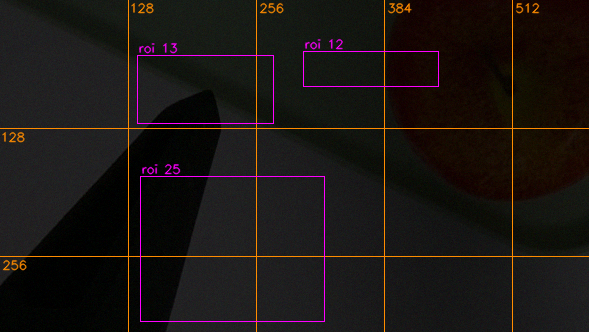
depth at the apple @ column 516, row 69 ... 171mm.
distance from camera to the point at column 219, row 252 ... 296mm.
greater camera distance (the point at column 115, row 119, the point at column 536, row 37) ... The point at column 115, row 119.
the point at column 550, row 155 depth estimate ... 171mm.
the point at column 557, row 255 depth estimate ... 238mm.
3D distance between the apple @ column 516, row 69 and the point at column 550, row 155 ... 26mm.
